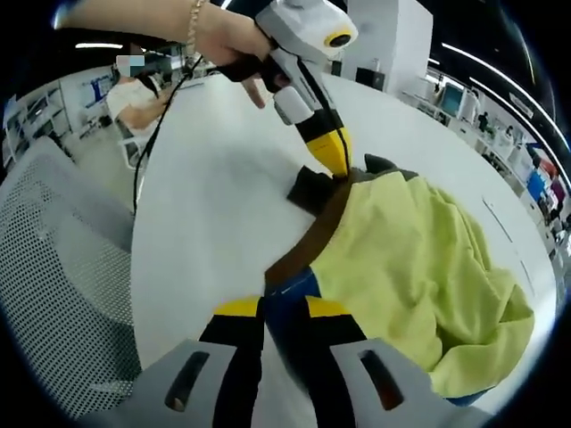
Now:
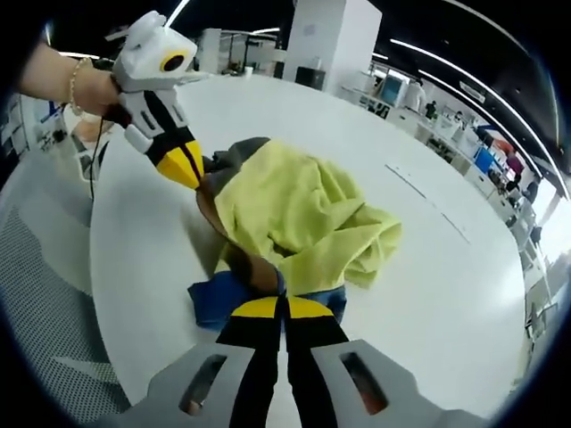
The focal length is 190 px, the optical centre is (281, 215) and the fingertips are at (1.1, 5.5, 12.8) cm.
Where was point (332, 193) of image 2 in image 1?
[476, 254]
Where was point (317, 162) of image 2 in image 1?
[458, 210]
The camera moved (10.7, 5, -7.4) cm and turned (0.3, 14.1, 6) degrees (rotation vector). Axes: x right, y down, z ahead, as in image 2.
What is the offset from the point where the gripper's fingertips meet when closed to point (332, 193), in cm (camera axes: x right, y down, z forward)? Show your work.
In image 1: (476, 254)
Lens distortion: too large to triangulate
Estimated depth ~ 24.7 cm
Right of the camera ~ 6.8 cm
Down from the camera ~ -2.8 cm
From the fingertips = (right, down, depth) - fingertips = (6.8, -2.8, 24.7) - (1.1, 5.5, 12.8) = (5.7, -8.3, 11.9) cm
Would the fingertips close on that exact spot? no
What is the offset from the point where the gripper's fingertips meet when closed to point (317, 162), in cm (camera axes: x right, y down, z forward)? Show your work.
In image 1: (458, 210)
Lens distortion: too large to triangulate
Estimated depth ~ 27.8 cm
Right of the camera ~ 5.4 cm
Down from the camera ~ -8.0 cm
From the fingertips = (right, down, depth) - fingertips = (5.4, -8.0, 27.8) - (1.1, 5.5, 12.8) = (4.3, -13.5, 15.0) cm
Would the fingertips close on that exact spot? no
